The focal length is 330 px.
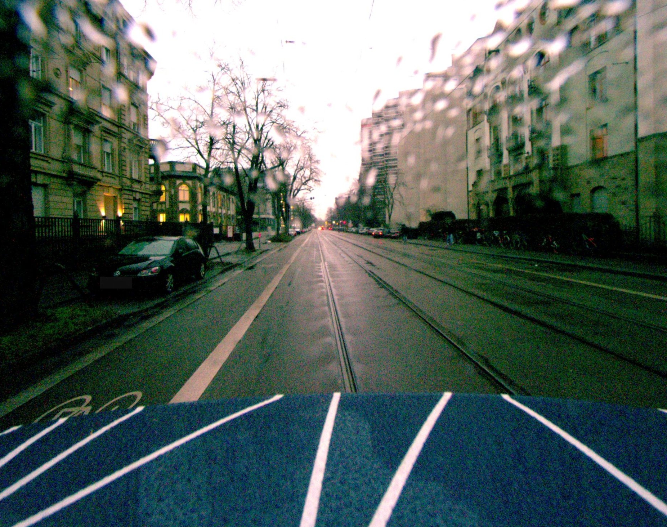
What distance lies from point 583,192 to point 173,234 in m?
26.2

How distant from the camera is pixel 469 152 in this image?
118 ft

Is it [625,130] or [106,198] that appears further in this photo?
[106,198]

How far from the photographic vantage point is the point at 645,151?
16346 mm

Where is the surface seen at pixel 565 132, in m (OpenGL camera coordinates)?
(15.86, 8.97, -21.36)

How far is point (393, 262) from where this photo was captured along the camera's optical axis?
1474 centimetres

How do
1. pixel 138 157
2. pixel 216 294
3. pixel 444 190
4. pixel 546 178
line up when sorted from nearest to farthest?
pixel 216 294
pixel 546 178
pixel 138 157
pixel 444 190

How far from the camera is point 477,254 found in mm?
17889

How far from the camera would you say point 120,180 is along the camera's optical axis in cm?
2411

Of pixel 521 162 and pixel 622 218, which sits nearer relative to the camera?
pixel 622 218

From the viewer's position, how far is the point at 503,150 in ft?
93.5

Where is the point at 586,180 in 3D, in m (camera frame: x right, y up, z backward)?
(16.23, 5.33, -20.41)

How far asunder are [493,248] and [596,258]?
22.8ft

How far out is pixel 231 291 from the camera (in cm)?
930

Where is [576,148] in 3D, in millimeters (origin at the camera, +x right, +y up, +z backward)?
(16194, 7686, -20985)

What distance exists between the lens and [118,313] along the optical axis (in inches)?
280

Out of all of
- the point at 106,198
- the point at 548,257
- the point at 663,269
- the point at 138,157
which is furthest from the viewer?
the point at 138,157

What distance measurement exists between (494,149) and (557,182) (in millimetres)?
9795

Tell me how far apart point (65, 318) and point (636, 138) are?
81.9 feet

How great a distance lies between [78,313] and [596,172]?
25.9 meters

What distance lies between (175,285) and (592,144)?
24.6m

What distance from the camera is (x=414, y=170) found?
63557mm

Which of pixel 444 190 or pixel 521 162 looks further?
pixel 444 190
